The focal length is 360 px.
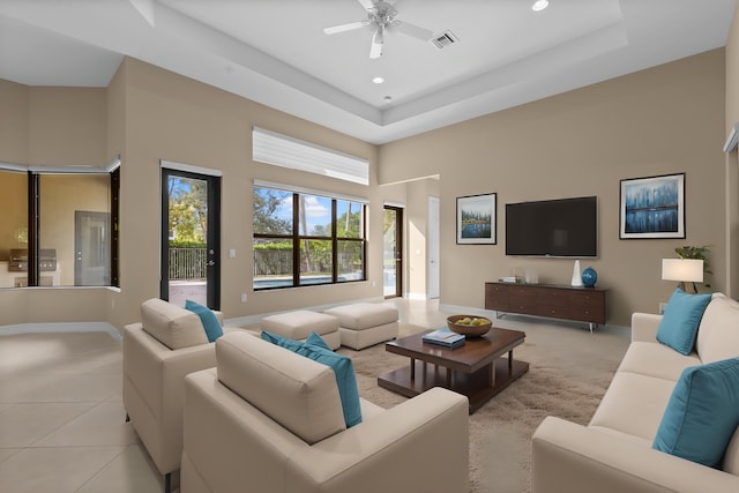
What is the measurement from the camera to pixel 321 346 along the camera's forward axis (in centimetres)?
145

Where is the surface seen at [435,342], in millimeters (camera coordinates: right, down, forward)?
(532, 768, 2863)

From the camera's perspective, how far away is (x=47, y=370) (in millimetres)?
3400

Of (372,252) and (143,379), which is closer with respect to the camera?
(143,379)

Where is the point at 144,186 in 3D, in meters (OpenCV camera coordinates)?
(-2.77, -0.74, 4.40)

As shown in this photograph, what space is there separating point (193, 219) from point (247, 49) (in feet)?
7.79

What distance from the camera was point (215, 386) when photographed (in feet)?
4.74

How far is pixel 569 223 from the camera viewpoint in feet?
16.9

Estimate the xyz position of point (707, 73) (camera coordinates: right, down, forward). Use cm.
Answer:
(393, -202, 416)

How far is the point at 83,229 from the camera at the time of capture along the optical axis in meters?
5.17

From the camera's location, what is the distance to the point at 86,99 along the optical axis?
5.00 metres

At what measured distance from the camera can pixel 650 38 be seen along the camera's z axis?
12.8ft

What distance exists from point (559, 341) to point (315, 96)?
474 cm

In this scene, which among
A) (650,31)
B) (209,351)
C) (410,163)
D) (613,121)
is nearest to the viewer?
(209,351)

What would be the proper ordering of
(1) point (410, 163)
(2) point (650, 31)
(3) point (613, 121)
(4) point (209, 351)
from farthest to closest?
(1) point (410, 163) → (3) point (613, 121) → (2) point (650, 31) → (4) point (209, 351)

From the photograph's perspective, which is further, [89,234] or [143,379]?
[89,234]

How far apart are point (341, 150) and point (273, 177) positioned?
5.46ft

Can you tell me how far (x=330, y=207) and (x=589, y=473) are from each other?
6.12 meters

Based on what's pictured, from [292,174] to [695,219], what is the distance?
219 inches

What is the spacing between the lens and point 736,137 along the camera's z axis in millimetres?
3289

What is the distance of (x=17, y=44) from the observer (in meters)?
4.05

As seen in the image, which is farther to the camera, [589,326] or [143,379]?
[589,326]

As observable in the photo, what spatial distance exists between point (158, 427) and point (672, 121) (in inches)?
234
